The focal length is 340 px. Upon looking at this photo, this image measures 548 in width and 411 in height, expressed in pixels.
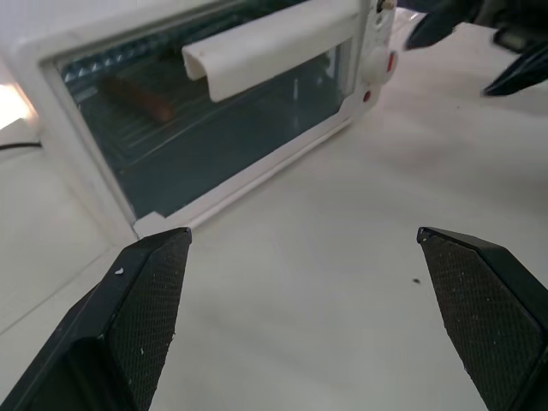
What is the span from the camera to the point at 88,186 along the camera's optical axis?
0.215m

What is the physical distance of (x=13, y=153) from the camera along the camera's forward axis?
1.245 ft

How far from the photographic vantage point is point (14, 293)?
0.268 meters

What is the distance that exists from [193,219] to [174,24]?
153 millimetres

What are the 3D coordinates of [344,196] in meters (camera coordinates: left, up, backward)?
(-0.066, 0.010, -0.319)

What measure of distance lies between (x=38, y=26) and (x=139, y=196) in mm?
123

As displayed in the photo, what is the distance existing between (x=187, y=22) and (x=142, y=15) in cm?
3.3

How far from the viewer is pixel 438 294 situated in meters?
0.092

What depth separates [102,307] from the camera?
62 millimetres

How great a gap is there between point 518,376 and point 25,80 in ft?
0.696

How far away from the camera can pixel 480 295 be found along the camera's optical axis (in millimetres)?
74

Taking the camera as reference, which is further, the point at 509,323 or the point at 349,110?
the point at 349,110

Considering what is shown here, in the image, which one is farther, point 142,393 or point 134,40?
point 134,40

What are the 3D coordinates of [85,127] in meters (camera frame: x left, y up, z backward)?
(0.109, 0.046, -0.194)

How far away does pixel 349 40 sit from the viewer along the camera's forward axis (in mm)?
305

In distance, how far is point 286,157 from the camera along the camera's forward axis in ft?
1.088

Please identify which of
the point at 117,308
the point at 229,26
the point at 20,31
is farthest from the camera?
the point at 229,26

